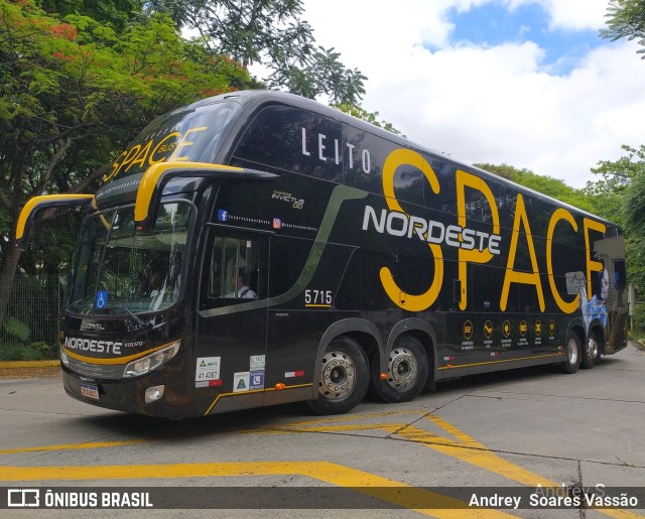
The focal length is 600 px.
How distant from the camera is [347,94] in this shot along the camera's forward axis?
2133 cm

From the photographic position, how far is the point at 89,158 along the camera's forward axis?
16281 millimetres

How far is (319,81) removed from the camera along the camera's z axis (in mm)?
21281

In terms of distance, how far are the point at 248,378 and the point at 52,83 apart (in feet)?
27.7

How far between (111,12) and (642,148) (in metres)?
33.1

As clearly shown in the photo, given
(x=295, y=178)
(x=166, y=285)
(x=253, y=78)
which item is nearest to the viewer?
(x=166, y=285)

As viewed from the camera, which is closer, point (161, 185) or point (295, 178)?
point (161, 185)

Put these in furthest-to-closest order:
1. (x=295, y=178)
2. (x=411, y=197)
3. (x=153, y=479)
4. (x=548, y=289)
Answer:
1. (x=548, y=289)
2. (x=411, y=197)
3. (x=295, y=178)
4. (x=153, y=479)

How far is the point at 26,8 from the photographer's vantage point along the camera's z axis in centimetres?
1262

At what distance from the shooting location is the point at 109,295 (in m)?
6.68

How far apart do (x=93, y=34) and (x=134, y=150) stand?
959cm

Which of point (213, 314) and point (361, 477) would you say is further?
point (213, 314)

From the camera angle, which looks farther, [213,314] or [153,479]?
[213,314]

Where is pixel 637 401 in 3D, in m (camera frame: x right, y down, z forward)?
(4.99, 2.25, 9.48)

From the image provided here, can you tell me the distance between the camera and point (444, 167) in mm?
9953

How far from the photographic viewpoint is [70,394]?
7.11 meters

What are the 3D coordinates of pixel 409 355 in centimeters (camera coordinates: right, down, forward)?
(133, 146, 915)

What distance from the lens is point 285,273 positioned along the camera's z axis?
7.23 meters

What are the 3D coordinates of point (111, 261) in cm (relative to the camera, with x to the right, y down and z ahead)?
(-240, 2, 681)

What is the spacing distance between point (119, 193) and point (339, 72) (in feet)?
51.4

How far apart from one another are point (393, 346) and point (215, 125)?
4142mm

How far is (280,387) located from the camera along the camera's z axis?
277 inches

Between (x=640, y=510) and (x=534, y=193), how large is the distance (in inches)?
349
